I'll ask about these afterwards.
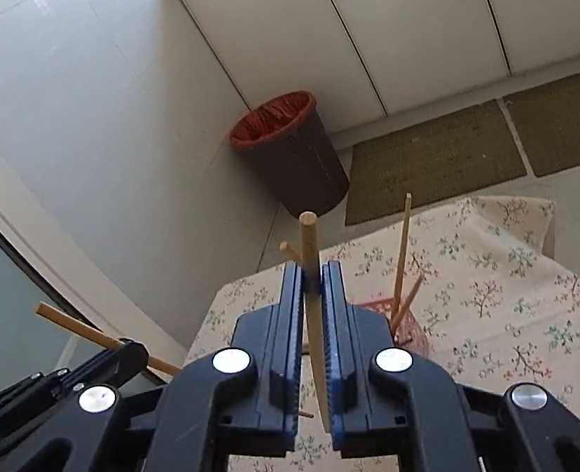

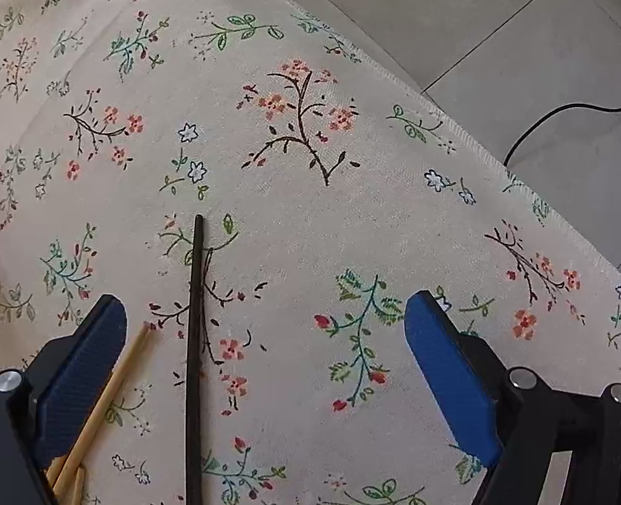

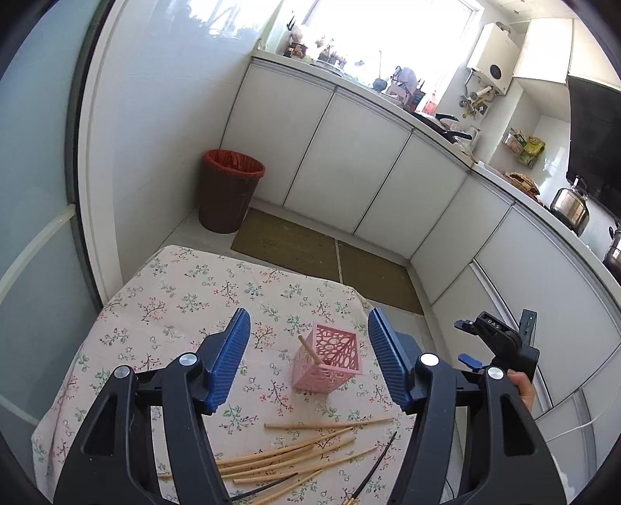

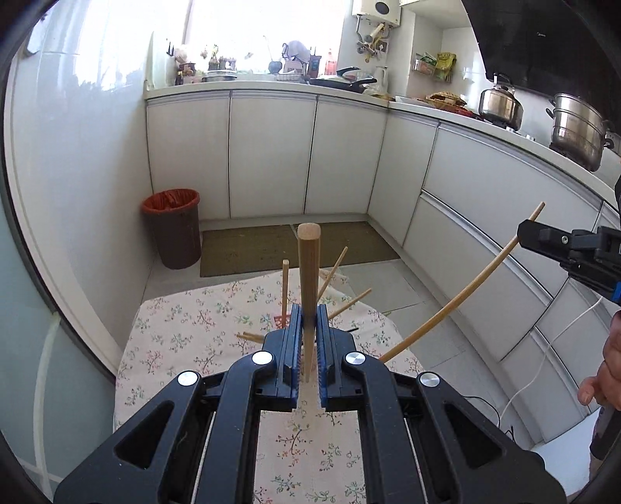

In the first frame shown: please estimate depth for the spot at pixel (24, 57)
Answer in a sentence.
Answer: In camera coordinates, the spot at pixel (24, 57) has a depth of 64.8 cm.
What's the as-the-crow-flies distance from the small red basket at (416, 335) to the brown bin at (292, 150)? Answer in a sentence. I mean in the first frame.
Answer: A straight line from the small red basket at (416, 335) to the brown bin at (292, 150) would be 73.1 cm long.
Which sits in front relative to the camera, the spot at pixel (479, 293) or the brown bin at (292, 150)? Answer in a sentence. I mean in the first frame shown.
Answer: Between the spot at pixel (479, 293) and the brown bin at (292, 150), the one closer to the camera is the spot at pixel (479, 293).
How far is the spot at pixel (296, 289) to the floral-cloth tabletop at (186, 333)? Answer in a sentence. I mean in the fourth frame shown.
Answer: The distance of the spot at pixel (296, 289) from the floral-cloth tabletop at (186, 333) is about 25.7 cm.
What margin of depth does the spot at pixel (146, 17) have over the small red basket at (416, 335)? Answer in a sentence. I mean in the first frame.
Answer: Subtracting the depth of the small red basket at (416, 335) from that of the spot at pixel (146, 17) gives 50.9 cm.
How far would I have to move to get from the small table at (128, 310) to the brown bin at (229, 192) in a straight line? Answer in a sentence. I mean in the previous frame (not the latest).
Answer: The distance separating the small table at (128, 310) and the brown bin at (229, 192) is roughly 64.5 cm.
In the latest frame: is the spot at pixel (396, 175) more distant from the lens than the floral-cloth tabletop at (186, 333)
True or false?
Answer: true
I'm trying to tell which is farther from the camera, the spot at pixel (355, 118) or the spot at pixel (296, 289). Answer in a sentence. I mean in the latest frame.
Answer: Of the spot at pixel (355, 118) and the spot at pixel (296, 289), the more remote from the camera is the spot at pixel (355, 118).
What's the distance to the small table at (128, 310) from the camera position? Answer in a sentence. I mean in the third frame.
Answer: Measured from the camera, the small table at (128, 310) is 31.2 cm away.
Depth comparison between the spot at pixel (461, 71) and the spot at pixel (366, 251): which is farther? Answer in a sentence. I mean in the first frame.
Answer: Of the spot at pixel (461, 71) and the spot at pixel (366, 251), the one sitting further away is the spot at pixel (461, 71).
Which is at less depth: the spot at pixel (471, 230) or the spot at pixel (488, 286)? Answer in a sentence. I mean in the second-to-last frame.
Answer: Measured from the camera, the closer of the spot at pixel (471, 230) and the spot at pixel (488, 286) is the spot at pixel (488, 286).
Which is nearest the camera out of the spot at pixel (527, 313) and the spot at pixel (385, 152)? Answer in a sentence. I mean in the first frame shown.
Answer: Comparing the spot at pixel (527, 313) and the spot at pixel (385, 152), the smaller distance from the camera belongs to the spot at pixel (527, 313).
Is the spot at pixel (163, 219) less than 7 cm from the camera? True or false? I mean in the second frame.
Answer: false
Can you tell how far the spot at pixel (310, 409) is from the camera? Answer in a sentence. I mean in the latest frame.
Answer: The estimated depth of the spot at pixel (310, 409) from the camera is 35.2 cm.
